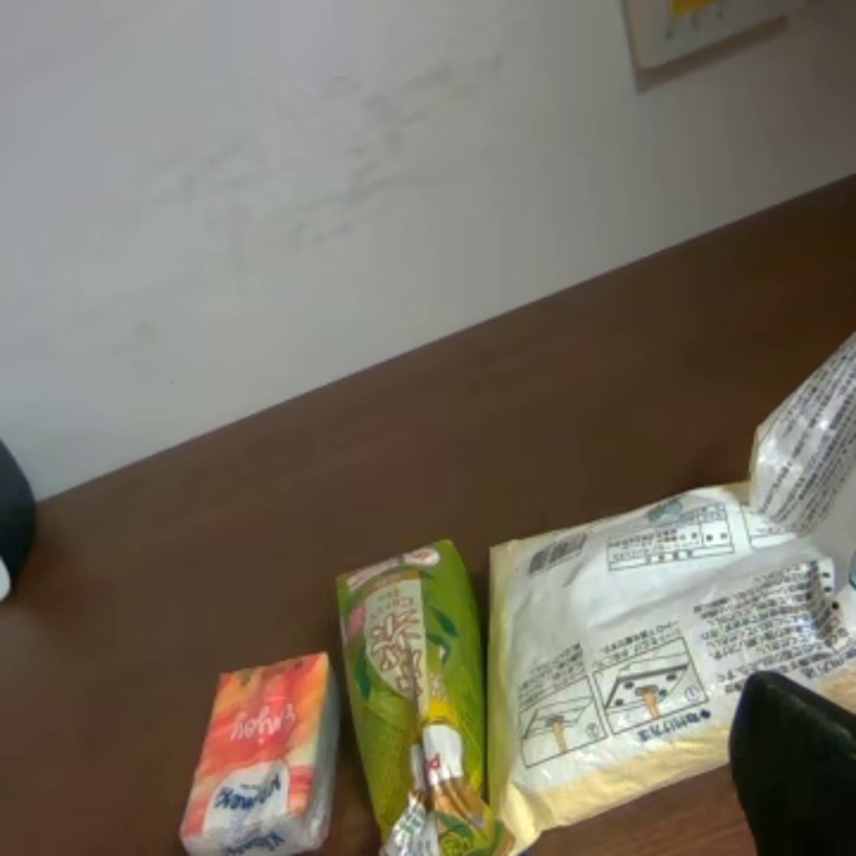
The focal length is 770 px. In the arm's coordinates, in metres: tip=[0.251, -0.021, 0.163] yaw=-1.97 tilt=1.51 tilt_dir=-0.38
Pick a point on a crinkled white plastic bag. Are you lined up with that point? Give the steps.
Crinkled white plastic bag: pixel (719, 621)
Going straight down, the gripper lands: below the picture
Error right in the picture ≈ 0.071 m
Error up in the picture ≈ 0.103 m
Picture right, in the arm's axes = (cos(yaw), sin(yaw)) = (cos(-1.97), sin(-1.97)) = (-0.389, -0.921)
Picture up, in the arm's axes = (-sin(yaw), cos(yaw)) = (0.921, -0.389)
Move = error right · picture right + error up · picture up = 0.071 · (-0.389, -0.921) + 0.103 · (0.921, -0.389) = (0.067, -0.105) m
New position = tip + move = (0.251, -0.021) + (0.067, -0.105) = (0.318, -0.126) m
Distance to move = √(0.067² + (-0.105)²) = 0.125 m
Lined up (within 0.02 m)? 0.125 ≥ 0.02, so no
